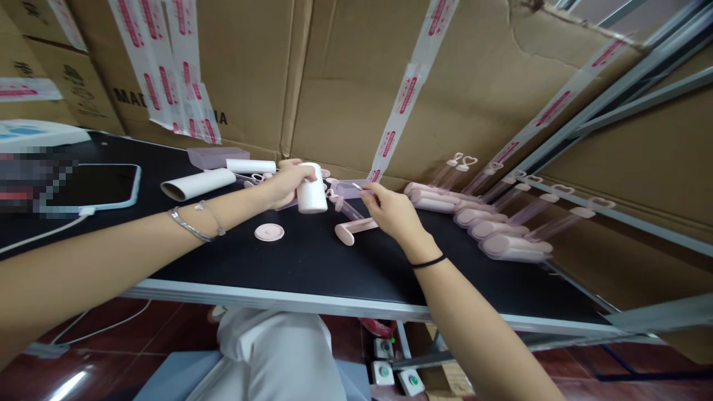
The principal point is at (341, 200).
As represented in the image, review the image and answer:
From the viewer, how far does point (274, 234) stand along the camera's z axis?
0.843 feet

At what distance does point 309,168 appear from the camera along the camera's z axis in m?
0.239

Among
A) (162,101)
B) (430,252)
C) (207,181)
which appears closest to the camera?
(430,252)

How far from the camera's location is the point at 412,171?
50.0cm

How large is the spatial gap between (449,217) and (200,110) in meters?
0.691

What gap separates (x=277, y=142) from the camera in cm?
44.6

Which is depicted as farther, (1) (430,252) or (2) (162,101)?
(2) (162,101)

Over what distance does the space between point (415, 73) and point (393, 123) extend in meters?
0.119

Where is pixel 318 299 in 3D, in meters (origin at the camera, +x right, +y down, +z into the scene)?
(-0.025, 0.143, 0.192)

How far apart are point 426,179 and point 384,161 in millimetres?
148

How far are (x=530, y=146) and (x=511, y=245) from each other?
0.358 m

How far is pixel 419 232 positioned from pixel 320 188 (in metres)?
0.162

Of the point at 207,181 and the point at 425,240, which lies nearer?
the point at 425,240

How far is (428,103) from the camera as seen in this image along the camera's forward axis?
1.275 ft

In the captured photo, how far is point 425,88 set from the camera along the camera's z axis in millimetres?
372

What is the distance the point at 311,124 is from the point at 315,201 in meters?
0.296

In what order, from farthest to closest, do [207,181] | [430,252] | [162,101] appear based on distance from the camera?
[162,101]
[207,181]
[430,252]

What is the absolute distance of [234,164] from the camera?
369mm

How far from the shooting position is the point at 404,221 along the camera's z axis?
23.4 centimetres

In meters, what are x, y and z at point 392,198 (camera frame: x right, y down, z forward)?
(0.070, -0.002, 0.242)

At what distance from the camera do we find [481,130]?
1.405 ft

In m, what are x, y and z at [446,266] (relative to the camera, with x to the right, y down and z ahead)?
(0.128, 0.107, 0.214)
